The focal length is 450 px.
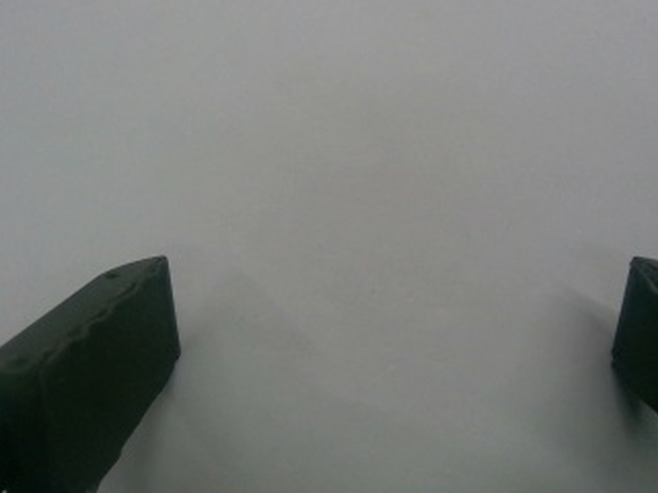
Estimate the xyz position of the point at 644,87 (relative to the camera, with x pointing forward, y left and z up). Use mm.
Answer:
(124, -92, 46)

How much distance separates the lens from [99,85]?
0.436ft

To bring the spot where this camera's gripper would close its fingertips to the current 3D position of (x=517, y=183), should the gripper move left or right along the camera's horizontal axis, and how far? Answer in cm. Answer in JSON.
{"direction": "right", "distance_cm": 3.3}

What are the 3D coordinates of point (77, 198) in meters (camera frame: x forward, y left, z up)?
(0.116, 0.063, 0.012)

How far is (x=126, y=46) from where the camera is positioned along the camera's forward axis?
13.9cm

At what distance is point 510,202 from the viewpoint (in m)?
0.109

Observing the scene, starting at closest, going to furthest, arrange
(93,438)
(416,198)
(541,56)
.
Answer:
(93,438)
(416,198)
(541,56)

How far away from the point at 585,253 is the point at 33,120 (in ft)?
0.490

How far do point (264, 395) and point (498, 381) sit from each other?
4.8cm

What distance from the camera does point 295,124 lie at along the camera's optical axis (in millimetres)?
123

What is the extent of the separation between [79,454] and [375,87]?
110 mm

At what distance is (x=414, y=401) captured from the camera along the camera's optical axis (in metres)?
0.089

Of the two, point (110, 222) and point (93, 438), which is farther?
point (110, 222)

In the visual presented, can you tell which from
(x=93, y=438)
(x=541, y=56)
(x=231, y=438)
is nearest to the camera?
(x=93, y=438)

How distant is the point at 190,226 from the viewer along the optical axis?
0.110 m

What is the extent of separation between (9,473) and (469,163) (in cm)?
10.7

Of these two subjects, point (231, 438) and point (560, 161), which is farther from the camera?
point (560, 161)

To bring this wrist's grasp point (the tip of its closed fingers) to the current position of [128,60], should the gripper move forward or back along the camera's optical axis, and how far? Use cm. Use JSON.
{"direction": "forward", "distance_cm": 2.5}

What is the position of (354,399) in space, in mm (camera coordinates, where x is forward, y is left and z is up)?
(90, -5, -31)

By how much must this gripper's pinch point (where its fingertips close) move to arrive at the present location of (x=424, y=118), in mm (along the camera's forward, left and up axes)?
(10, -11, 42)

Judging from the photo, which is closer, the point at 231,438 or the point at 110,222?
the point at 231,438

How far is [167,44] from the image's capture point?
13.9 centimetres

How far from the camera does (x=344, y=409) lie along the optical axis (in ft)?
0.294

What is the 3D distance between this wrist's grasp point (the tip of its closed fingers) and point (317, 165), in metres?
0.033

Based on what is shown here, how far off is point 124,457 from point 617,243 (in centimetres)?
11.7

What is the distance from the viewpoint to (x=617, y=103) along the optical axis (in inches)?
4.78

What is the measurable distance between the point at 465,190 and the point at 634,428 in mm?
62
